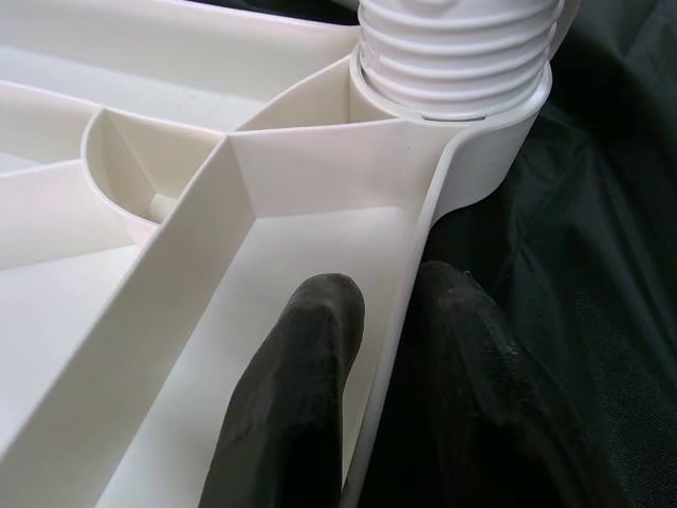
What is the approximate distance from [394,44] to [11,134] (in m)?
0.153

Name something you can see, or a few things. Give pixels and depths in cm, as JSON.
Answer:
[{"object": "ridged collar", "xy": [456, 53], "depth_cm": 10.4}]

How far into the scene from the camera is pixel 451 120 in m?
0.121

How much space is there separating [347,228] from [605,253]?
0.251 ft

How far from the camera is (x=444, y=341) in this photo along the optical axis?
7.1 cm

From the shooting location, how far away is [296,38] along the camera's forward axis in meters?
0.174

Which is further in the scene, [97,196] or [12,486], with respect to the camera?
[97,196]

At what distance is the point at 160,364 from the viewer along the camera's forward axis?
11.6 cm

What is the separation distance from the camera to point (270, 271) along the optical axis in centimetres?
13.7

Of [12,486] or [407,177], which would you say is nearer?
[12,486]

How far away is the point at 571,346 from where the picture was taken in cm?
10.8

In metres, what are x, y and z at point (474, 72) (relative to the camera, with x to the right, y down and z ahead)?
(0.034, -0.045, 0.109)

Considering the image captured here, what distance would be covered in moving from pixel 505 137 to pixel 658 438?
8.6cm

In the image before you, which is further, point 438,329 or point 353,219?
point 353,219

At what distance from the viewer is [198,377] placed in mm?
121

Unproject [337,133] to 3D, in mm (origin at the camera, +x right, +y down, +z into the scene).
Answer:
(-1, -34, 125)

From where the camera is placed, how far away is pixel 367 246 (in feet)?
0.455

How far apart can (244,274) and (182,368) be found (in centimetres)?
3.4
